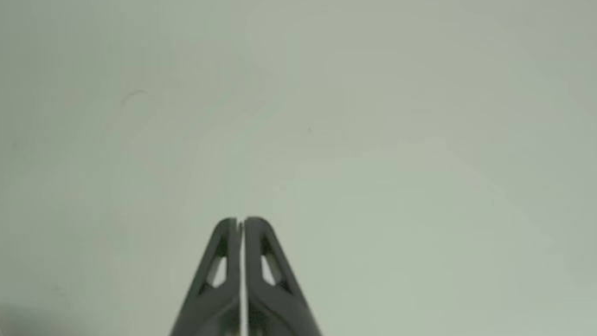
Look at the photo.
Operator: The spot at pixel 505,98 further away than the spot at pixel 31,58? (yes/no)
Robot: yes
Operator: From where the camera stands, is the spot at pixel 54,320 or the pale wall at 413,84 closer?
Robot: the pale wall at 413,84
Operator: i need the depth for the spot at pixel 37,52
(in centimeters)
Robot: 49.9 cm
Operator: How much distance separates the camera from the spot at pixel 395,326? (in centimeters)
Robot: 78.0 cm
